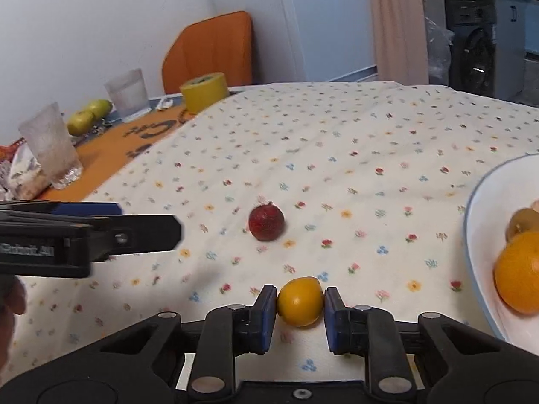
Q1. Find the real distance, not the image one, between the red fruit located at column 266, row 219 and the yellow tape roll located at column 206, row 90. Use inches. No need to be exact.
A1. About 14 in.

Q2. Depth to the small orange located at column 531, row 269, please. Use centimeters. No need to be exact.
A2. About 12 cm.

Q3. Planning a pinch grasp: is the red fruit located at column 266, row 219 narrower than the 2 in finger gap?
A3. Yes.

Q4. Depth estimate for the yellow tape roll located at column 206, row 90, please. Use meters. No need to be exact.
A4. About 0.47 m.

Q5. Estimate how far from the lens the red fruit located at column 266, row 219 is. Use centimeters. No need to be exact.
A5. About 22 cm.

